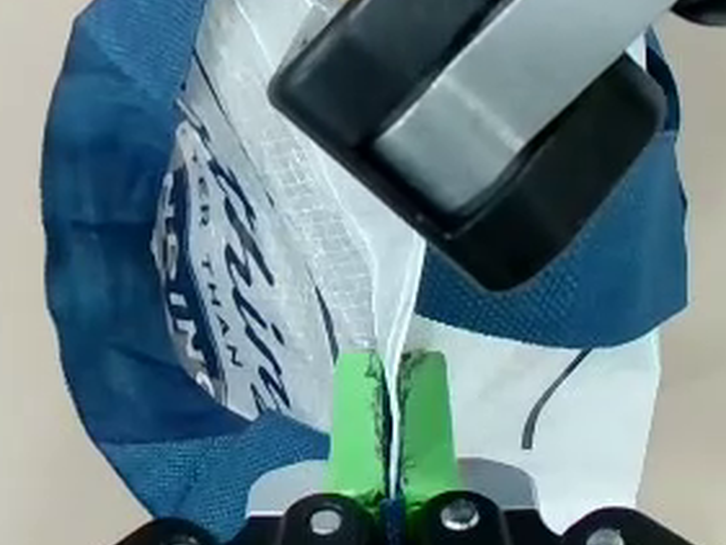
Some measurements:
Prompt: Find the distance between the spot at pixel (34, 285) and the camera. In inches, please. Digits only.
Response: 15.9

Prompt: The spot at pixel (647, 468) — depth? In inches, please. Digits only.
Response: 16.5

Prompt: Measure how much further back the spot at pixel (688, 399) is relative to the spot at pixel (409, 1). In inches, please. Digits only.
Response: 13.2

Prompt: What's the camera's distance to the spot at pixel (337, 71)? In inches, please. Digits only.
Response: 3.2

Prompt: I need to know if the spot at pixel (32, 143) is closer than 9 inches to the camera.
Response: no

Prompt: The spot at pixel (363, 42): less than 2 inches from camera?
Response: no

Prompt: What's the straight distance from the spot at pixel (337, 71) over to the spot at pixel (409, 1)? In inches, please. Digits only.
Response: 0.4

